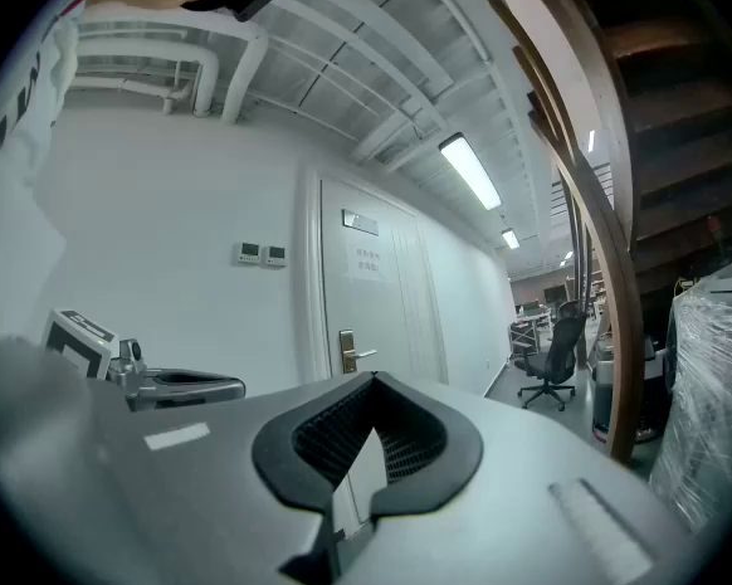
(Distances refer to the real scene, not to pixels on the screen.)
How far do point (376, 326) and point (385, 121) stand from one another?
1212mm

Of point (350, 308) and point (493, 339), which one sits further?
point (493, 339)

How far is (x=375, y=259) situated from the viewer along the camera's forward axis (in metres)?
1.123

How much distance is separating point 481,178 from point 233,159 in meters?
1.714

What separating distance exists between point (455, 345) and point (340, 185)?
5.170ft

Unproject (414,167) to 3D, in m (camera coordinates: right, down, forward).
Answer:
(0.453, -1.191, 1.566)

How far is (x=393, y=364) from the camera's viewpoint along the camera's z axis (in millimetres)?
1040

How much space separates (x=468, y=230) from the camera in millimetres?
2570

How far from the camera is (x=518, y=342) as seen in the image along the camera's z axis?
9.692 ft

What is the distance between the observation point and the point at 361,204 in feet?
3.765

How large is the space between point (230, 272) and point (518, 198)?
3.138 meters

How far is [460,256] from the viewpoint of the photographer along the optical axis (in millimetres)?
2089

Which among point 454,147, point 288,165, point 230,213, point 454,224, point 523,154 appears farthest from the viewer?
point 454,224

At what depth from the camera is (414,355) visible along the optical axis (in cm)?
117.3

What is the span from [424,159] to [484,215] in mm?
1608

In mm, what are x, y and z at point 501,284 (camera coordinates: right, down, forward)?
(2790, -138, 3377)

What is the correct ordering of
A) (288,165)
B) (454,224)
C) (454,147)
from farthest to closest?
(454,224) > (454,147) > (288,165)

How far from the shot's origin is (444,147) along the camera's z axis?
998 millimetres

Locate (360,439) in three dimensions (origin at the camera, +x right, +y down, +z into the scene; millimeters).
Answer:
(-4, 83, 93)

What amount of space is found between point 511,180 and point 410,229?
60.90 inches

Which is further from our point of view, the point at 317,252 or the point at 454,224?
the point at 454,224

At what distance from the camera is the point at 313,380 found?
73.1 cm

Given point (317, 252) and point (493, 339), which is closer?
point (317, 252)
